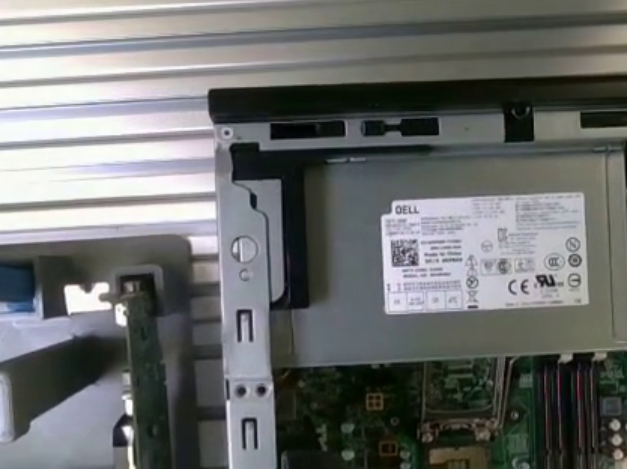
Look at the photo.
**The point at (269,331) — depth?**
20.5cm

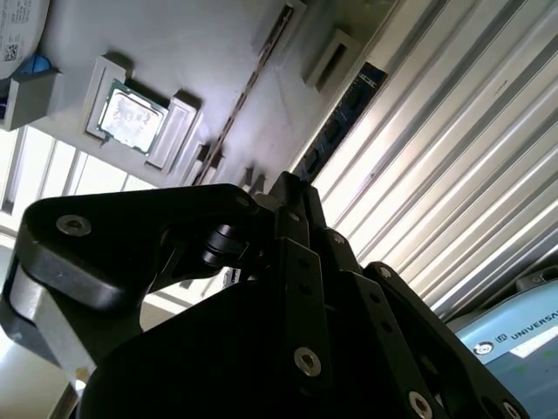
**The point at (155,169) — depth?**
24.4cm

